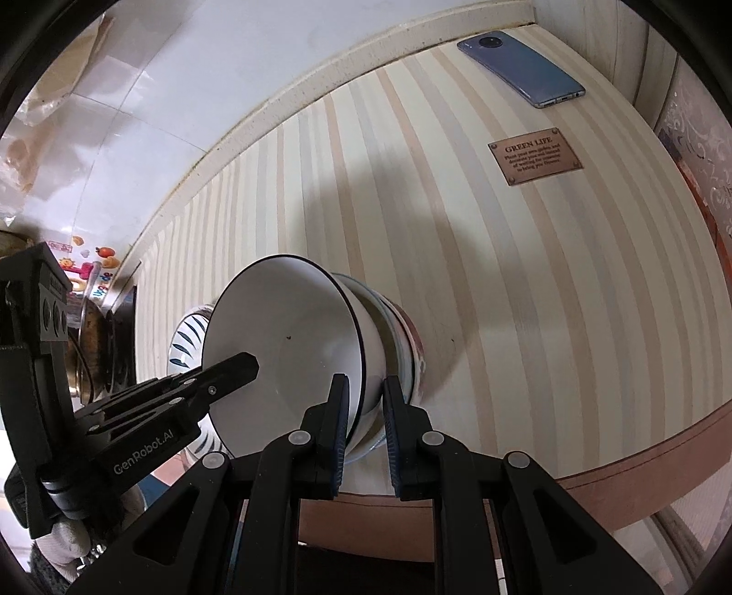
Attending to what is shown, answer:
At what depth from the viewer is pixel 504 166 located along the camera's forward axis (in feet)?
0.61

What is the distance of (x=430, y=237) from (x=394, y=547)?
0.28m

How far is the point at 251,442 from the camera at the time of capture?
142 mm

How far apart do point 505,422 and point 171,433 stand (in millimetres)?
199

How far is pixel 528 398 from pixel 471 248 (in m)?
0.12

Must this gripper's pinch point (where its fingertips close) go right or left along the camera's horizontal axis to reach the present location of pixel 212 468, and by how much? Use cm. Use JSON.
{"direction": "left", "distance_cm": 4.2}

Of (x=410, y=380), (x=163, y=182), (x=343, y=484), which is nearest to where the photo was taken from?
(x=410, y=380)

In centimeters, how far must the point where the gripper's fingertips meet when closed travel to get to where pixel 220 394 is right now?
8.2

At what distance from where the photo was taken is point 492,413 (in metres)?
0.17

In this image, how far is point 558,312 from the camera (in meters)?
0.16

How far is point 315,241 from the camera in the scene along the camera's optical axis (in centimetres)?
26.8

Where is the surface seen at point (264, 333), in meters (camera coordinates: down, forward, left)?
(0.016, 0.171, 0.063)

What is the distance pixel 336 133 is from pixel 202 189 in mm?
299

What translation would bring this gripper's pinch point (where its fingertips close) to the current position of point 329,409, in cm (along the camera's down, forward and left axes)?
(-0.1, -3.7, 1.3)

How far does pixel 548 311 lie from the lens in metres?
0.16

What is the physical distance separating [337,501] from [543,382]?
0.676 ft

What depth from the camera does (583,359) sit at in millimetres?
145

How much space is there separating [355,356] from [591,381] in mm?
164

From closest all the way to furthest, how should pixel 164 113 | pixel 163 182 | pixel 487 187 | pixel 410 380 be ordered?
pixel 410 380 → pixel 487 187 → pixel 164 113 → pixel 163 182

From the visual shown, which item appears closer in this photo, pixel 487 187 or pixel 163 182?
pixel 487 187

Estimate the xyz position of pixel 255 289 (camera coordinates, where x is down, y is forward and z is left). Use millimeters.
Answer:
(-10, 150, 61)

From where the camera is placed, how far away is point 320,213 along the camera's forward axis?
0.27 metres

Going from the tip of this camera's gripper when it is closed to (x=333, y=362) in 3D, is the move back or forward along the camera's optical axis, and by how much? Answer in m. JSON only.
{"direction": "forward", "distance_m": 0.043}

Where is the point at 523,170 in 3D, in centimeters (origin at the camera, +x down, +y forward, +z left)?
(-10.9, 17.8, -12.8)

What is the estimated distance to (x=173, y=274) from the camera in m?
0.43

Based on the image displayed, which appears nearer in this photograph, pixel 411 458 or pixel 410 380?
pixel 411 458

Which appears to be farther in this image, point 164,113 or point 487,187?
point 164,113
